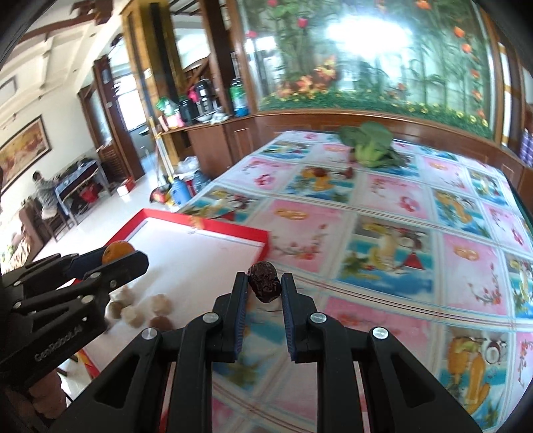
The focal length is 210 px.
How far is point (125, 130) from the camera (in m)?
2.606
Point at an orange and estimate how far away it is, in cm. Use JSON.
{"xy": [119, 248], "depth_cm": 11.8}
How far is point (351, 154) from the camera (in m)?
0.432
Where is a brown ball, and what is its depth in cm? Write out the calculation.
Pixel: (263, 280)
Opposite edges: (255, 263), (273, 299)
Apparent span = √((273 − 255)² + (299 − 263)²) = 40 px
Physical span ≈ 2.4 cm
Depth = focal length × physical span ÷ apparent span = 210 × 2.4 ÷ 40 = 12.6 cm
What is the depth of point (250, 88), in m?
1.222
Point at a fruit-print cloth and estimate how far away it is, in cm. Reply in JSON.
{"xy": [422, 250], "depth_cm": 21.0}
